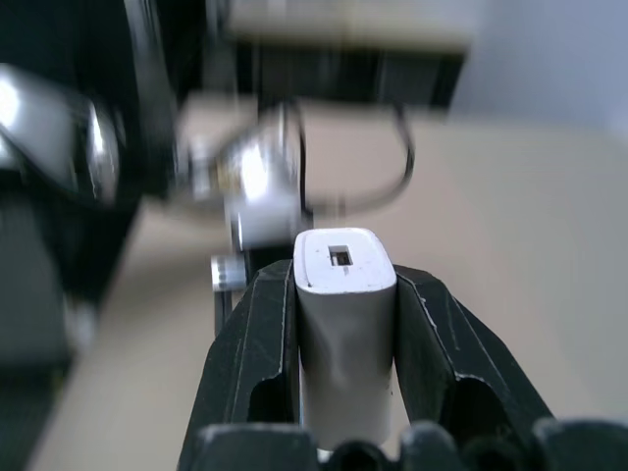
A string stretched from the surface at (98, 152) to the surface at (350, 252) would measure 24 cm.
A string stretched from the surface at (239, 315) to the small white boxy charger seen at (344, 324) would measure 2 cm.
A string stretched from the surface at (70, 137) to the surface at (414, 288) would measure 27 cm.
